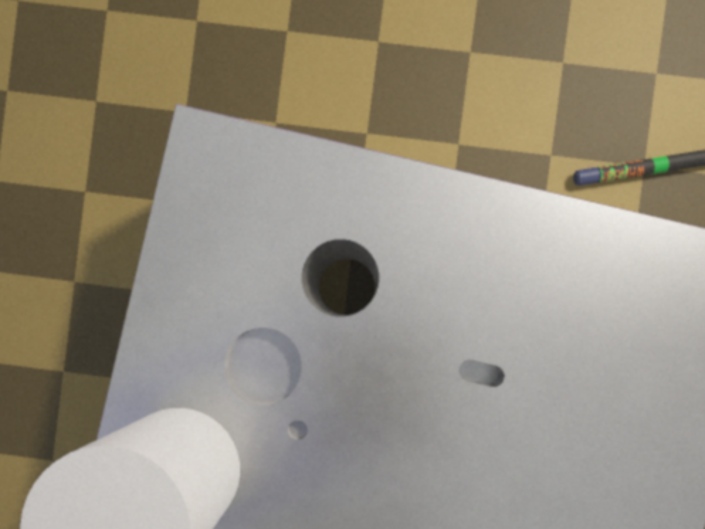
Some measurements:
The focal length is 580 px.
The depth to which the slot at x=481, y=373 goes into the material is 1.0 cm.
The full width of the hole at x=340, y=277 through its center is 2.8 cm.
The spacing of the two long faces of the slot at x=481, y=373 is 0.8 cm.
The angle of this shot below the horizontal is 85°.
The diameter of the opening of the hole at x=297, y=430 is 0.7 cm.
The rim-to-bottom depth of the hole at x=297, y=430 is 0.4 cm.
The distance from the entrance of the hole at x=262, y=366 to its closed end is 0.6 cm.
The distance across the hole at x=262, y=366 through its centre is 2.8 cm.
